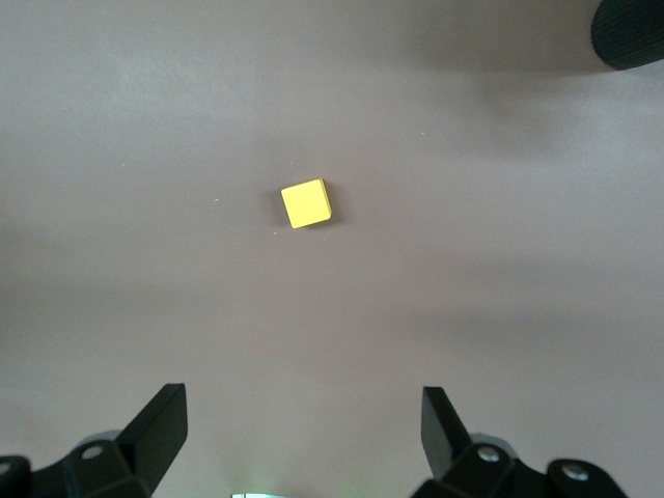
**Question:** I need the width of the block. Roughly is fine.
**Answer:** About 5 cm.

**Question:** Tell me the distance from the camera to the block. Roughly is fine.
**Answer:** About 49 cm.

